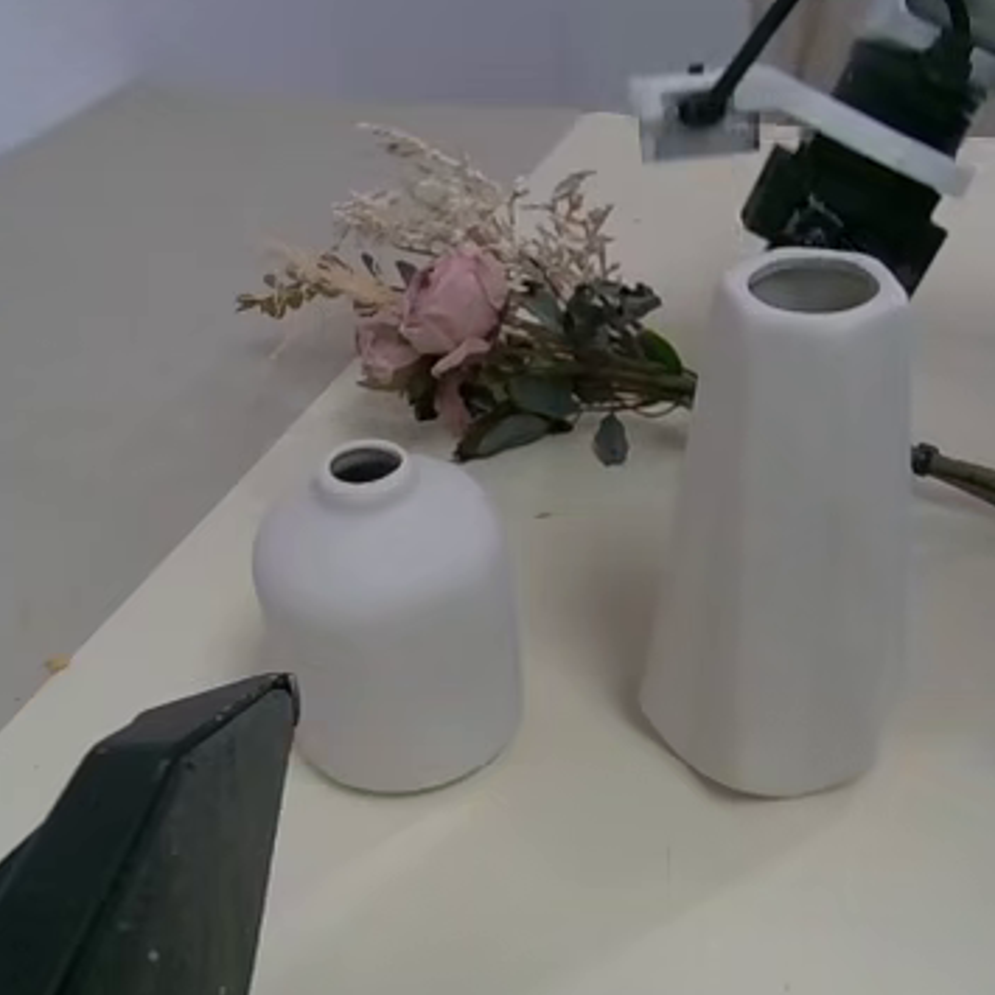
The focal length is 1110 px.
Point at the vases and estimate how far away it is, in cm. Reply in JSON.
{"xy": [783, 522], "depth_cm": 26.3}
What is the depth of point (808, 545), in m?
0.266
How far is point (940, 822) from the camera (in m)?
0.303
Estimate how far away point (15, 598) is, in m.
0.394
